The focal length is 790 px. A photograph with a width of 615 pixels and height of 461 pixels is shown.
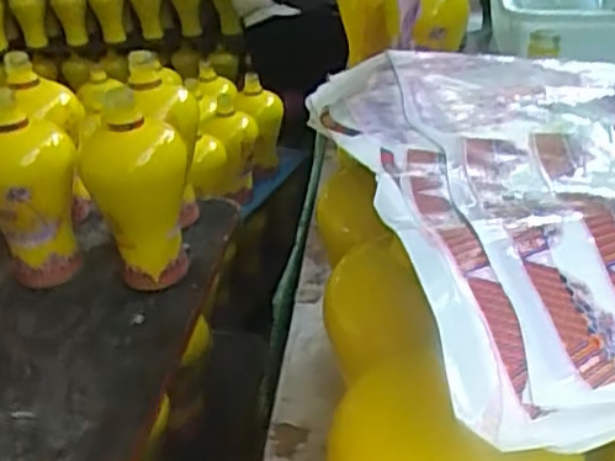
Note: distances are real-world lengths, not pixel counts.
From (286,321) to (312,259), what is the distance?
0.253 feet

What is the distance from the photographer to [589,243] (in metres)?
0.35

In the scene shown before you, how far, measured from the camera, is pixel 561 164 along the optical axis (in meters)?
0.42

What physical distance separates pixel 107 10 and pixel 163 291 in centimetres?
117.6

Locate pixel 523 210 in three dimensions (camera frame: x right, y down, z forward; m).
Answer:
(0.106, -0.010, 0.381)

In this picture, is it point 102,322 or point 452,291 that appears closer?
point 452,291

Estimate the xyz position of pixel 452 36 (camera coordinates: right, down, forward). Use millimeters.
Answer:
(166, -222, 884)

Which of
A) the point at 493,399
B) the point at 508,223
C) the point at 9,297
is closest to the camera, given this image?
the point at 493,399

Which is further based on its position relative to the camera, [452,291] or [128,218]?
[128,218]

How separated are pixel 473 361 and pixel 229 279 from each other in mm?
1250

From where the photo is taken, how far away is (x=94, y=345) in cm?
75.3

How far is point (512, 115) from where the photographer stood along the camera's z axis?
494mm

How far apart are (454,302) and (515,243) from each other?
2.24 inches

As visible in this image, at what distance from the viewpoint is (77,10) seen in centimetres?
193.7

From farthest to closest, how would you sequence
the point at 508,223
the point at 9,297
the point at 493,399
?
the point at 9,297 → the point at 508,223 → the point at 493,399

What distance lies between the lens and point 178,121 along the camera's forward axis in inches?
35.05

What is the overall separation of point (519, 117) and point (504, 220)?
0.15 meters

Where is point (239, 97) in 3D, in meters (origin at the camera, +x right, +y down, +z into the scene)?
(-0.119, -0.233, 1.386)

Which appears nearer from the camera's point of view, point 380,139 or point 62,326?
point 380,139

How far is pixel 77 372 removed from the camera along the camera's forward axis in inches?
28.82

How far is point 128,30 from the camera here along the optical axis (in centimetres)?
189.6

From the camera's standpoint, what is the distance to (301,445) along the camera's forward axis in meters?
0.55

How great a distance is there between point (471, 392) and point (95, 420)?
468mm
